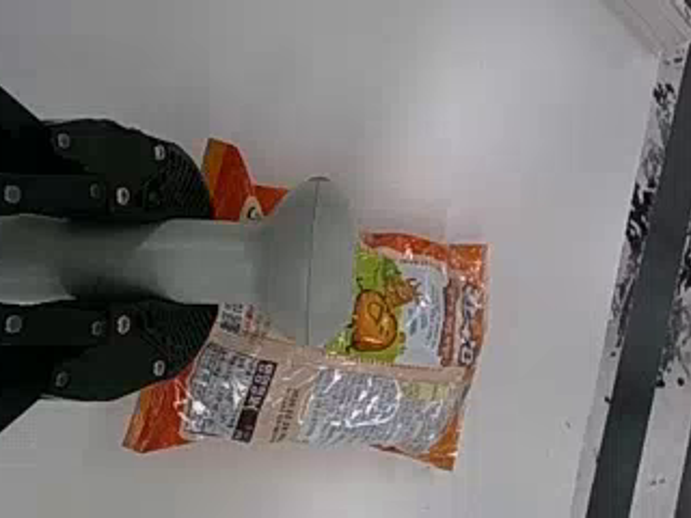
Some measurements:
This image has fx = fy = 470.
From the viewpoint of this photo, the spot at pixel [234, 50] is 29.4 cm away.
Measured in 3D, the distance from the spot at pixel [424, 180] to the spot at pixel [363, 35] is 11.7 cm.
The spot at pixel [266, 484] has a depth from the camera of 31.7 cm.
Depth-wise, of the spot at pixel [424, 180] and the spot at pixel [158, 456], the nearer is the spot at pixel [158, 456].
From the viewpoint of this photo, the spot at pixel [499, 264] is 42.1 cm away.
The distance between the lens and the spot at pixel [363, 35] is 34.0 cm.
The 3D distance between the spot at pixel [234, 50] and the spot at pixel [158, 456] comes to 25.2 cm.
The scene depth at the spot at pixel [372, 193] is 35.2 cm.
